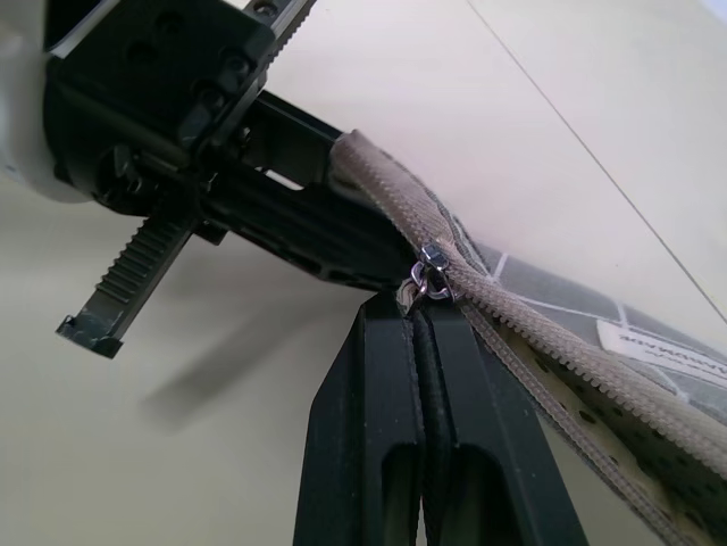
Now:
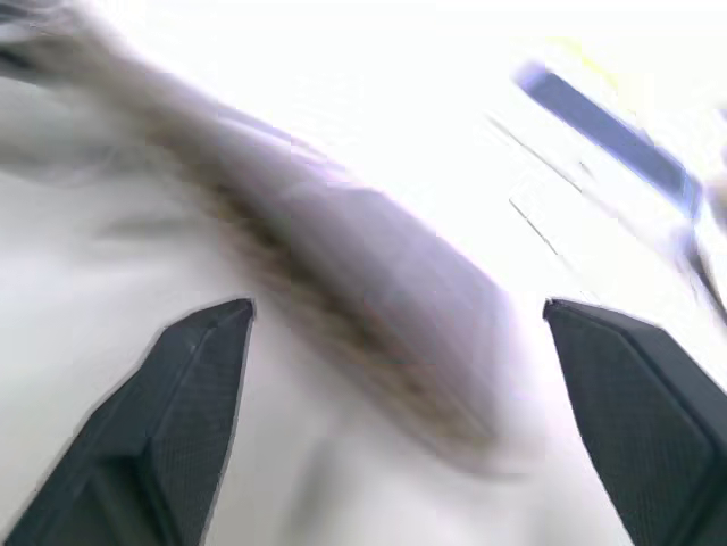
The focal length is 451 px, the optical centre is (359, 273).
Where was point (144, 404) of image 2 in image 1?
on the gripper
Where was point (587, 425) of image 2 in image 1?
on the gripper
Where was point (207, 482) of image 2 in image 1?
on the gripper
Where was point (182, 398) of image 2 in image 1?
on the gripper
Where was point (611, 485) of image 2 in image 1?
on the gripper
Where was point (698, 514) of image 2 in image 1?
on the gripper
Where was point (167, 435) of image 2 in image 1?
on the gripper
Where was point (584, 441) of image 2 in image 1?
on the gripper
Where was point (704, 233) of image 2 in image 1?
out of view
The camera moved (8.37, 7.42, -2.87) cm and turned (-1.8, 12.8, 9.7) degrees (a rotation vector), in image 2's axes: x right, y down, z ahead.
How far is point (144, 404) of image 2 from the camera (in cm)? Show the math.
Match in image 1: it moves with the camera, so can't triangulate
Depth ≈ 6.0 cm
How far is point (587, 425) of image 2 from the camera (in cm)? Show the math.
Match in image 1: it moves with the camera, so can't triangulate
Depth ≈ 8.3 cm
